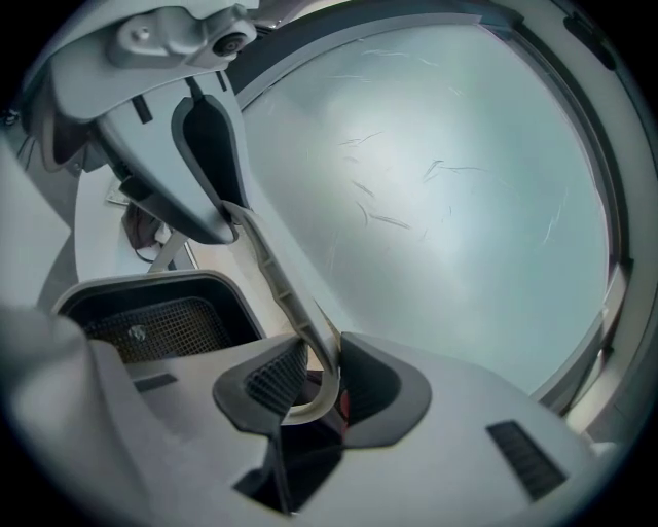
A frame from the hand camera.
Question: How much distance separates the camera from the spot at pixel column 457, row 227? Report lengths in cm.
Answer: Maybe 25.9 centimetres.

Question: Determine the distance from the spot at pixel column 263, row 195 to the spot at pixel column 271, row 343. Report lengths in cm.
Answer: Somewhere around 35.8 centimetres.

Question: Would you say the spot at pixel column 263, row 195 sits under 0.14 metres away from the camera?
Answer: No.

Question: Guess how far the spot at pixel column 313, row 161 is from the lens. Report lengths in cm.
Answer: The camera is 30.4 centimetres from the spot at pixel column 313, row 161.

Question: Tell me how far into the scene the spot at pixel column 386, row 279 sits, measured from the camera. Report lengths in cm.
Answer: Approximately 31.1 centimetres.

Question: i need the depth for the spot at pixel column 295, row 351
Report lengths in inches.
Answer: The depth is 3.4 inches.

